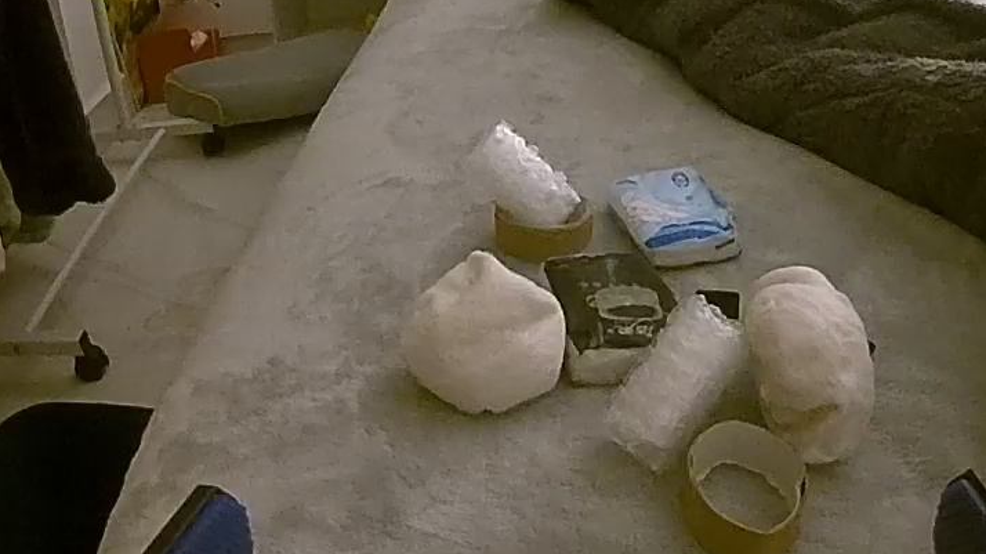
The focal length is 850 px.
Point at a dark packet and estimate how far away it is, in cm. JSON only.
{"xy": [612, 308], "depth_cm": 37.4}
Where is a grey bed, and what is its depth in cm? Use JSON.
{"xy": [344, 551], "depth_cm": 28.0}
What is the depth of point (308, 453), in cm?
32.3
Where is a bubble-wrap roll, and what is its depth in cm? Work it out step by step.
Location: (674, 391)
Edges: (628, 452), (725, 319)
Size in the image = sqrt((725 - 628)^2 + (452 - 319)^2) = 165 px
Real size: about 6.2 cm
Distance = focal length * real size / size in the image = 850 * 6.2 / 165 = 31.9 cm
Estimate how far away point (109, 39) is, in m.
1.400
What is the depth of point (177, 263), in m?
1.206
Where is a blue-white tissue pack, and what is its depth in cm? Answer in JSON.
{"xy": [674, 217], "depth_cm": 44.6}
